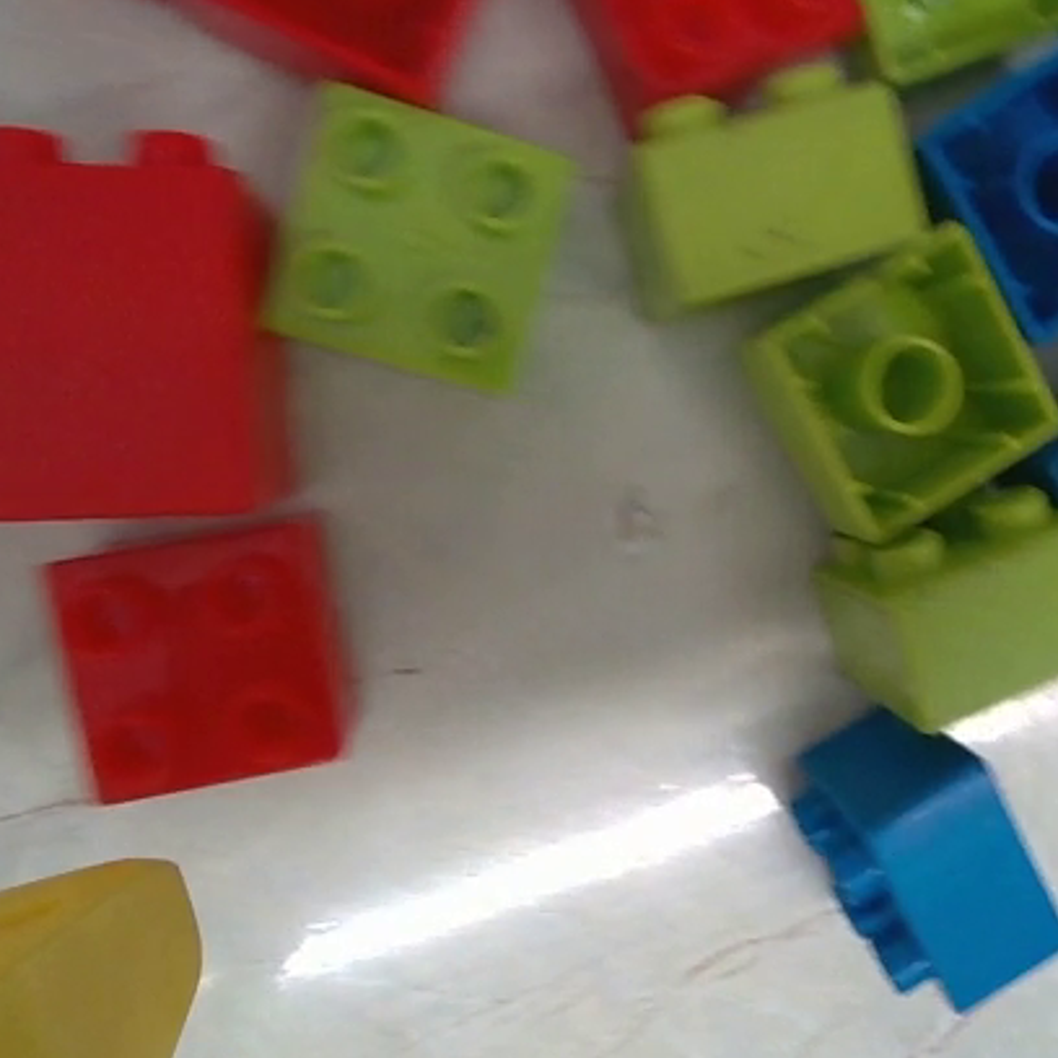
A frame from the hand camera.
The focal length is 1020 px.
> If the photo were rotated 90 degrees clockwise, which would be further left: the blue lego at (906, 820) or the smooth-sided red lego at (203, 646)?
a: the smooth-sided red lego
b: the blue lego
b
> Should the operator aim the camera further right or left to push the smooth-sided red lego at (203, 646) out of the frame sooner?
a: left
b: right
b
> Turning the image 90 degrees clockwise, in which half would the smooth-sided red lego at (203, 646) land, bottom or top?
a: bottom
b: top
b
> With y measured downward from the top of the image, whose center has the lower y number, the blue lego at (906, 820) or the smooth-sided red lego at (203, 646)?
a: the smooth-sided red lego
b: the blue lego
a
